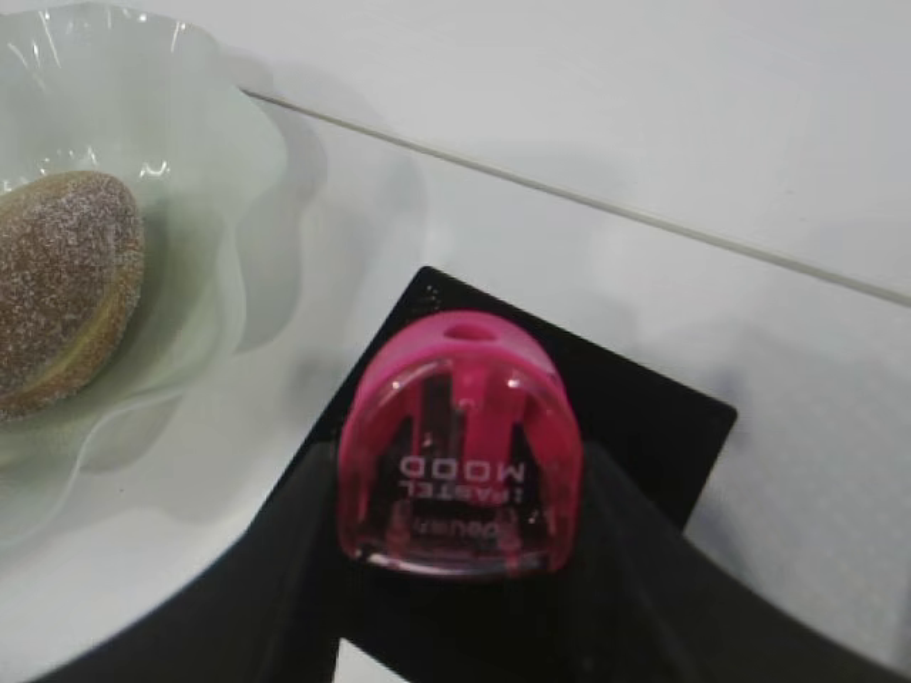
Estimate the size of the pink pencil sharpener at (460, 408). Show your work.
True size ≈ 4.0 cm
Endpoints: (457, 577), (463, 312)
Size in the image = sqrt((463 - 457)^2 + (577 - 312)^2) = 265 px
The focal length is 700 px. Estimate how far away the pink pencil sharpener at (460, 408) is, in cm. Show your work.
Depth = focal length * true size / size in the image = 700 * 4.0 / 265 = 10.6 cm
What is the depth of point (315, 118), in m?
0.319
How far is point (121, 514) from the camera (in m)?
0.250
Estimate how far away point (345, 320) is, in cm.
27.1
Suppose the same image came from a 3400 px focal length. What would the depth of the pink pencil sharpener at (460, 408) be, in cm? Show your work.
Depth = focal length * true size / size in the image = 3400 * 4.0 / 265 = 51.3 cm
